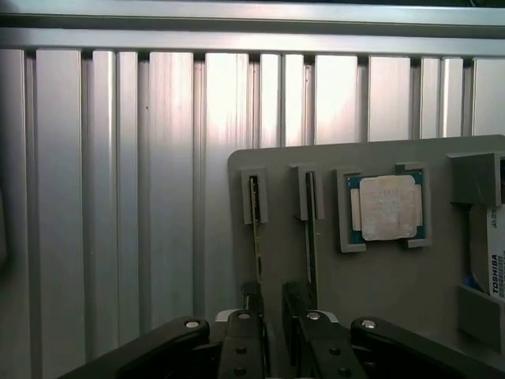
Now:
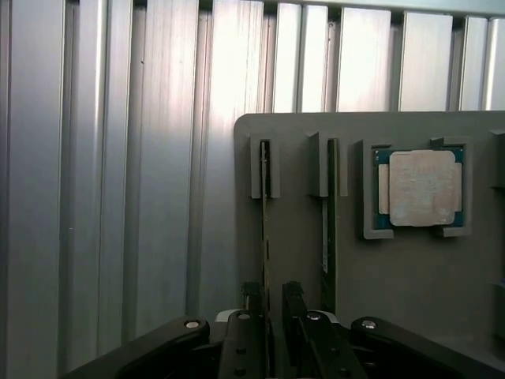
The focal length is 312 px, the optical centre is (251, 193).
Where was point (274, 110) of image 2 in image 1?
[261, 141]
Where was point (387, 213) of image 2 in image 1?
[360, 230]
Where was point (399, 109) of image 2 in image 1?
[368, 138]
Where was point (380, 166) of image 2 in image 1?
[352, 190]
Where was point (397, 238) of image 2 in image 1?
[369, 250]
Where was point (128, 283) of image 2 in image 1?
[142, 296]
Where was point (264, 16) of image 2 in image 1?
[250, 64]
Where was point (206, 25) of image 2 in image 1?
[200, 73]
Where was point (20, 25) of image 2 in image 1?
[44, 82]
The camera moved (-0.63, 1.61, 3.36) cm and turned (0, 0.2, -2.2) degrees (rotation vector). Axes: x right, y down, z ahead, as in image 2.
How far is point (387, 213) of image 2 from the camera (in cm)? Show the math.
Match in image 1: (360, 230)
Lens distortion: small
Corrected for the turn = (360, 230) rotated by (0, -0.2, 2.2) degrees = (357, 234)
Shift in x = 357 − 387 = -30 px
Pixels from centre = 357 − 251 = 106 px
Depth = (focal length × move right − pixels from centre × move ahead) / shift = (312 × (-0.63) − 106 × 3.36) / (-30) = (-196.56 − 356.16) / (-30) = -552.72 / (-30) = 18.4 cm
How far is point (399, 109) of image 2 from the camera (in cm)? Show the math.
Match in image 1: (368, 138)
Lens distortion: small
Corrected for the turn = (368, 138) rotated by (0, -0.2, 2.2) degrees = (369, 143)
Shift in y = 143 − 109 = 34 px
Pixels from centre = 143 − 193 = -50 px
Depth = (focal length × move down − pixels from centre × move ahead) / shift = (312 × 1.61 − (-50) × 3.36) / 34 = (502.32 − (-168)) / 34 = 670.32 / 34 = 19.7 cm
